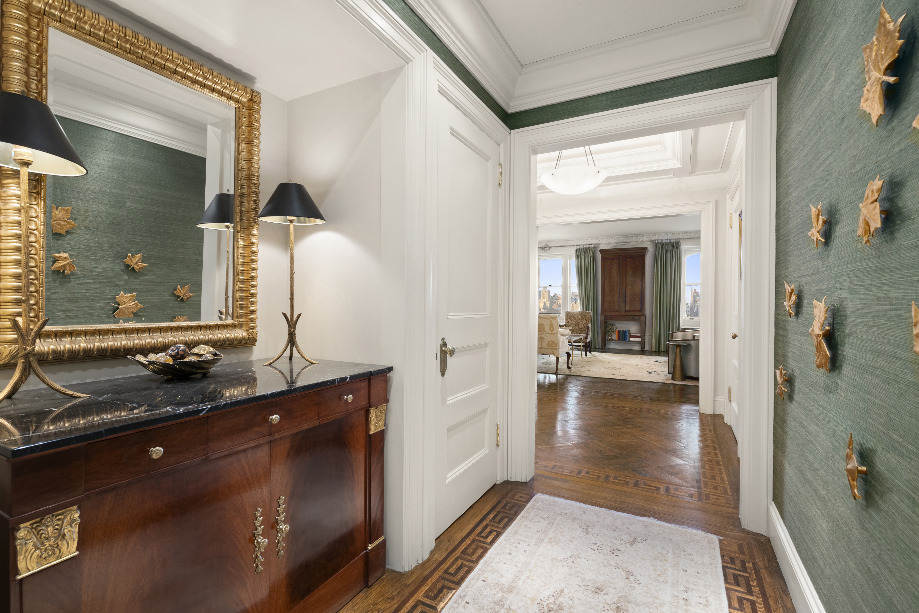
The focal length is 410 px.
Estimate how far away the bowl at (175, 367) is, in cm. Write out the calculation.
Endpoints: (127, 357), (222, 355)
Actual size ≈ 35.4 cm
Size in pixels = √((222 − 127)² + (357 − 355)²) = 95 px
Distance from the camera = focal length × actual size / size in pixels = 410 × 35.4 / 95 = 152.8 cm
